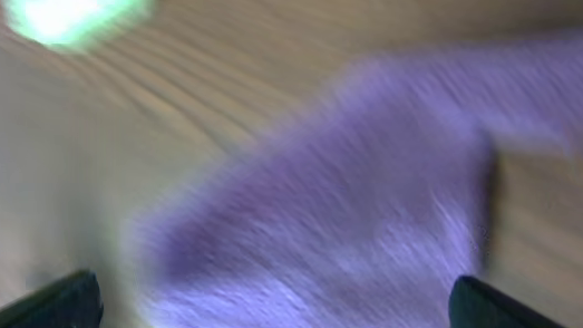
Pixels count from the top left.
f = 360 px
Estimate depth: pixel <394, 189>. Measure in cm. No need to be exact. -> 21 centimetres.
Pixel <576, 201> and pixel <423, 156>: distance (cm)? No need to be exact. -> 7 centimetres.
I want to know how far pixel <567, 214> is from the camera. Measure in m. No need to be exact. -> 0.18 metres.
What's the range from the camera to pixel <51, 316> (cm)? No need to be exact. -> 7 centimetres.
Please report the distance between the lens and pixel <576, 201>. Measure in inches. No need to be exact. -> 7 inches.
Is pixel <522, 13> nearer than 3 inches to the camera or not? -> No.
